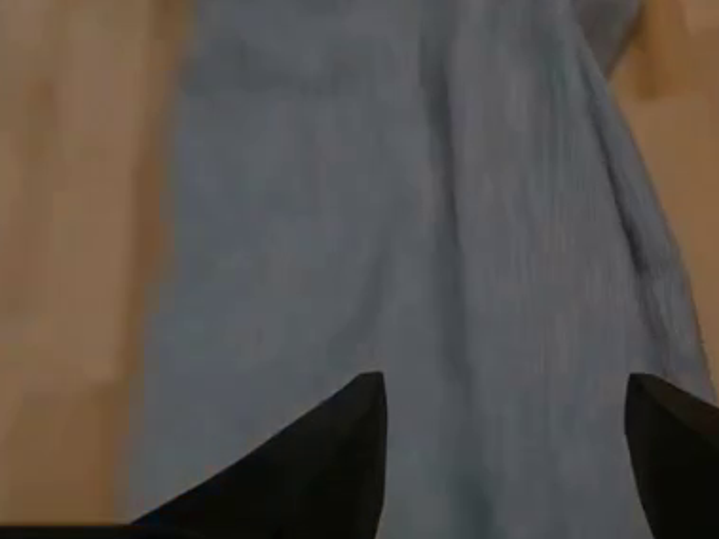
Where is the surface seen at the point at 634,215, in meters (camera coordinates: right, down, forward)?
(0.095, -0.019, 0.203)

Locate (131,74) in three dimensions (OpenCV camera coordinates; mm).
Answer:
(-107, -93, 316)

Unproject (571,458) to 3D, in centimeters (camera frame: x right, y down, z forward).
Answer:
(6.7, 6.0, 18.5)

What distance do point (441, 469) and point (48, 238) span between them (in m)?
0.21

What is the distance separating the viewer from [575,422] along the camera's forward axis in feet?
0.62

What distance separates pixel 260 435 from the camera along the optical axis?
226mm

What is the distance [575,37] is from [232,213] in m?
0.15

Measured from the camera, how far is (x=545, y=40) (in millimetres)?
237

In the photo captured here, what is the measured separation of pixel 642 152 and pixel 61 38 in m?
0.29

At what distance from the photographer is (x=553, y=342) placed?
0.655ft

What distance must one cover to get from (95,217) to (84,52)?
0.323ft

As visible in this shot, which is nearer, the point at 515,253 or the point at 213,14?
the point at 515,253

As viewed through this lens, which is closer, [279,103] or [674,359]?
[674,359]

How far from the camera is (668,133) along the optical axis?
0.21 meters

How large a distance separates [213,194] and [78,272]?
0.07 m

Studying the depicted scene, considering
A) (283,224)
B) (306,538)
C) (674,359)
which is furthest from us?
(283,224)

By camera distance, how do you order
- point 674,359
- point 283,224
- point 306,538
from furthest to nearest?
point 283,224
point 674,359
point 306,538

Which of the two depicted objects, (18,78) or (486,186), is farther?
(18,78)

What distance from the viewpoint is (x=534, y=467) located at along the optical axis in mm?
188

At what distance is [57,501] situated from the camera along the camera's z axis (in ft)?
0.81

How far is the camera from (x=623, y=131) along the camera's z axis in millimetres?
211

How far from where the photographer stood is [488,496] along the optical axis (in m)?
0.19

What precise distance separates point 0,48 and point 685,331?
0.36 metres
